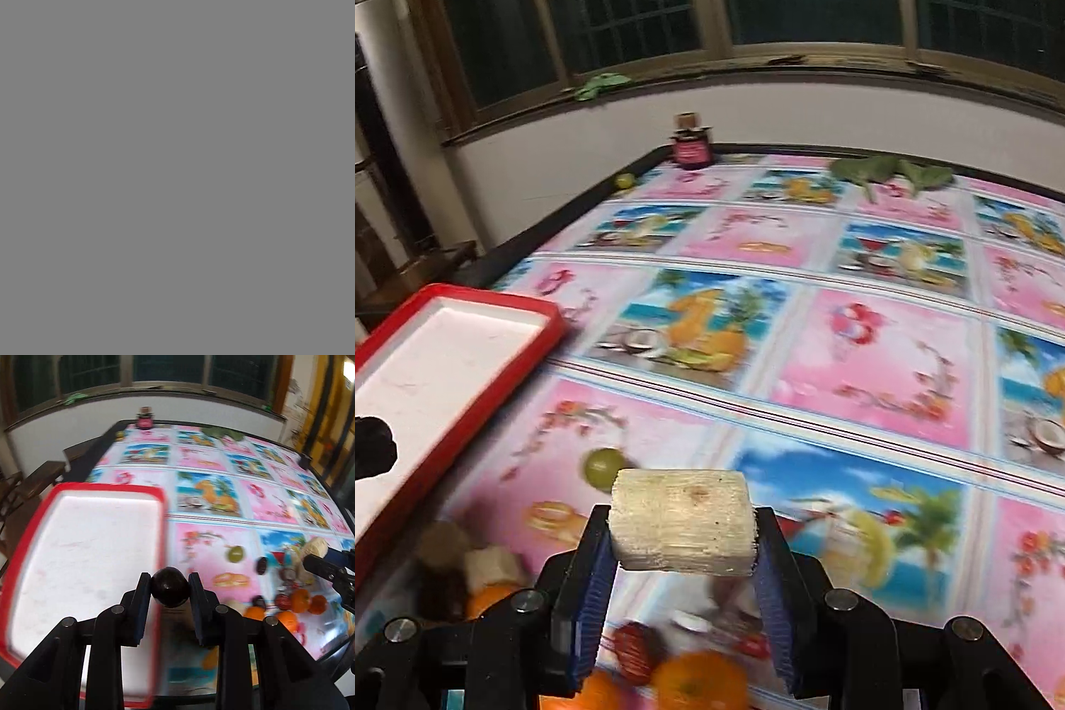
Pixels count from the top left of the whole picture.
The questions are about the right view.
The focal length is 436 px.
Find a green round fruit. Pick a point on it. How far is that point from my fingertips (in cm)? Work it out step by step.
Where the fingertips would meet: at (684, 526), depth ~ 12.9 cm
Green round fruit: at (603, 465), depth ~ 22.4 cm
Forward = object depth - fingertip depth = 22.4 - 12.9 = 9.5 cm
Right of the fingertips ~ -4.1 cm
Down from the fingertips ~ -0.6 cm
Total distance = sqrt(forward**2 + right**2 + down**2) = sqrt(9.5**2 + (-4.1)**2 + (-0.6)**2) = 10.4 cm
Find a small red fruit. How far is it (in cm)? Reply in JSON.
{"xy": [636, 649], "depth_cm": 15.5}
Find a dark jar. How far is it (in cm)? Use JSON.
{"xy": [692, 145], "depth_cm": 57.7}
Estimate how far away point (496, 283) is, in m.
0.45
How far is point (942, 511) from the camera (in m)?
0.19
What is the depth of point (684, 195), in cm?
52.7
